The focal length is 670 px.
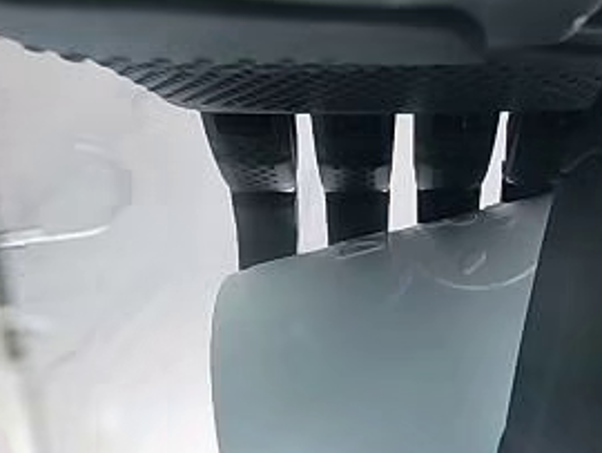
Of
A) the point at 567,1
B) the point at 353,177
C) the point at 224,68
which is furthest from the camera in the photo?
the point at 353,177

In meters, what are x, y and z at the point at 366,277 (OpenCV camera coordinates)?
(0.011, 0.008, 0.107)

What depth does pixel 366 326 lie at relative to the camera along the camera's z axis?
0.100m

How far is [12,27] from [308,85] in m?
0.035

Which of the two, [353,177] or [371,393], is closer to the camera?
[371,393]

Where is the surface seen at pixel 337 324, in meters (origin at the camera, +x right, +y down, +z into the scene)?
(0.006, 0.015, 0.103)

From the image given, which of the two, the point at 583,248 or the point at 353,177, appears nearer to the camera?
the point at 583,248

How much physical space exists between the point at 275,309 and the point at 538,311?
0.046 meters

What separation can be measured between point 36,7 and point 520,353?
0.063 meters

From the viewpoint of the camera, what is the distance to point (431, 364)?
9.5 centimetres

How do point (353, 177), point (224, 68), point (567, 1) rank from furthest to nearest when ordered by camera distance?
point (353, 177) → point (224, 68) → point (567, 1)

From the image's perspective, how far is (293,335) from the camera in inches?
4.12

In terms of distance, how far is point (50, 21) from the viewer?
2.74 inches

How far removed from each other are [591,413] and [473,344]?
2.8 centimetres

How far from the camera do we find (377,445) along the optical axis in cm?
9.6

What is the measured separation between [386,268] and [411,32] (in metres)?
0.050

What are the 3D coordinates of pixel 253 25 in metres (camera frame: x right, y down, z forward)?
(-0.004, -0.019, 0.064)

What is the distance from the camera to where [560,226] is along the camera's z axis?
2.73 inches

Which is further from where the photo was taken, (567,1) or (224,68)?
(224,68)

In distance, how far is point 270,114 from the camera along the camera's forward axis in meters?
0.123

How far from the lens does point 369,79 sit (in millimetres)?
87

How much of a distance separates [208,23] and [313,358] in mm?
54

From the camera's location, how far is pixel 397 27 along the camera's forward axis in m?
0.062
